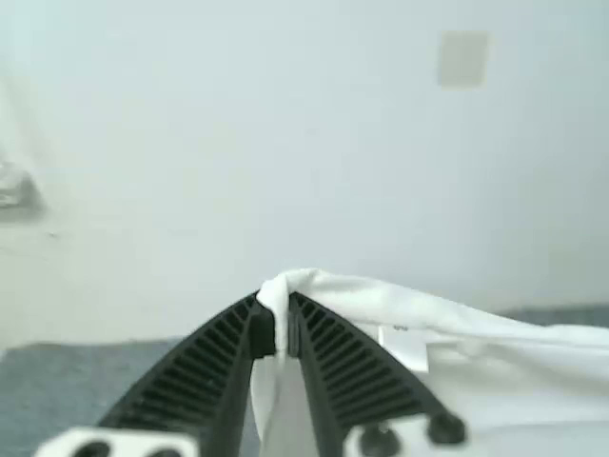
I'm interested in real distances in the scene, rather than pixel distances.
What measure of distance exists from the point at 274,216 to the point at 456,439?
50.6 centimetres

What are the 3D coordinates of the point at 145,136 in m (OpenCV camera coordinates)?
(-0.187, -0.110, 0.510)

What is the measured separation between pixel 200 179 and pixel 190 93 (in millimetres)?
105

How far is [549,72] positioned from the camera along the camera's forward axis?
19.92 inches

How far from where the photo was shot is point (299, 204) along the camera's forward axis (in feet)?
1.86

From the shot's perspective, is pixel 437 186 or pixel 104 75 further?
pixel 437 186

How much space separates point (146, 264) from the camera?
59.4 cm

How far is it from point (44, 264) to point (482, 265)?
613mm

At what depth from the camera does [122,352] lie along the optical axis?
63.8 centimetres

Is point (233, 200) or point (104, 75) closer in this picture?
point (104, 75)

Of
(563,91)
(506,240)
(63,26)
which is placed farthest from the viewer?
(506,240)

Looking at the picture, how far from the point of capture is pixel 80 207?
0.55 m

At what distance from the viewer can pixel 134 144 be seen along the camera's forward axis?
1.685 ft

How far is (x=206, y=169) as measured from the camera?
53.5 centimetres

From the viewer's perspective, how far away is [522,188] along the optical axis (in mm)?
575

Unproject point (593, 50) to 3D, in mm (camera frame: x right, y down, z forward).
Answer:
(337, -207, 496)

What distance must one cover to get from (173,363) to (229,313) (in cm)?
2.4

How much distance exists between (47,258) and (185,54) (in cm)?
33.3

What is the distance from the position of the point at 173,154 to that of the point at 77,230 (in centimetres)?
17.1

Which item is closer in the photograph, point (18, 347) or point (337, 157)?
point (337, 157)

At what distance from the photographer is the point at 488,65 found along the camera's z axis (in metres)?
0.50

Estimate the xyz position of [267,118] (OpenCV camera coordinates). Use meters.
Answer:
(-0.042, -0.132, 0.509)

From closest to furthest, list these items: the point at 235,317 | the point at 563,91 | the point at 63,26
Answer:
the point at 235,317 < the point at 63,26 < the point at 563,91
